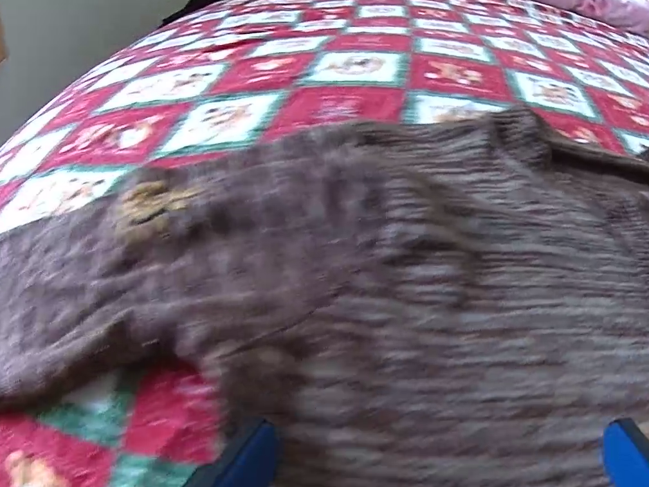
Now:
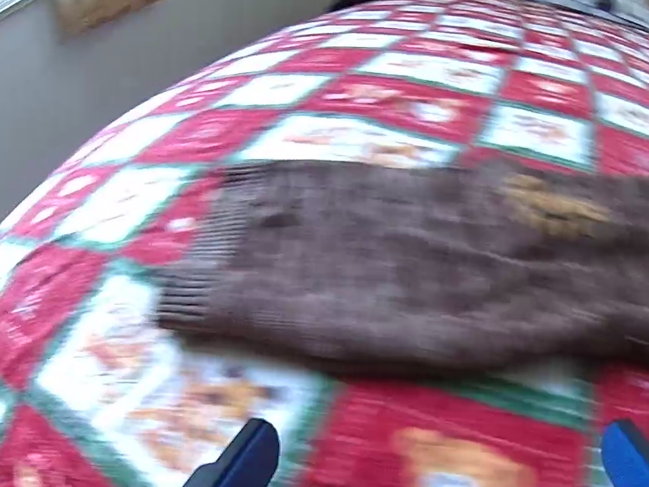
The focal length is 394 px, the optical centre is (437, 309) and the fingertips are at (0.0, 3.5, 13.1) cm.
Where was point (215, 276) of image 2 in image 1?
out of view
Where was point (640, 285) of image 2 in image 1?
[224, 268]
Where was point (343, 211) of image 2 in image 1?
[12, 273]
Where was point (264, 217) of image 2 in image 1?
out of view
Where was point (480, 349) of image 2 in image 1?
[30, 379]
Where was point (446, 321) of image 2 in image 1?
[27, 358]
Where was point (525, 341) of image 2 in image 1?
[54, 365]
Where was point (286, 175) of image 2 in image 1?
out of view
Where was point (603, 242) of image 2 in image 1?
[178, 232]
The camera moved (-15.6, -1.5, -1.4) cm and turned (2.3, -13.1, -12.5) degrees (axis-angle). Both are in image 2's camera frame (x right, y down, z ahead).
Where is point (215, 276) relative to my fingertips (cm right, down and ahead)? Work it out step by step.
In image 1: out of view, so can't triangulate
Depth by eye ~ 15.1 cm
Right of the camera ~ -9.6 cm
Down from the camera ~ -1.4 cm
From the fingertips = (right, down, depth) - fingertips = (-9.6, -1.4, 15.1) - (0.0, 3.5, 13.1) = (-9.6, -4.9, 2.0) cm
Would the fingertips close on that exact spot? no
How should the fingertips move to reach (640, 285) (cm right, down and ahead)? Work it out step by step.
In image 1: (224, 268)
Lens distortion: too large to triangulate
Depth by eye ~ 18.1 cm
Right of the camera ~ 10.3 cm
Down from the camera ~ -1.2 cm
From the fingertips = (right, down, depth) - fingertips = (10.3, -1.2, 18.1) - (0.0, 3.5, 13.1) = (10.3, -4.7, 5.0) cm
Would the fingertips close on that exact spot? no
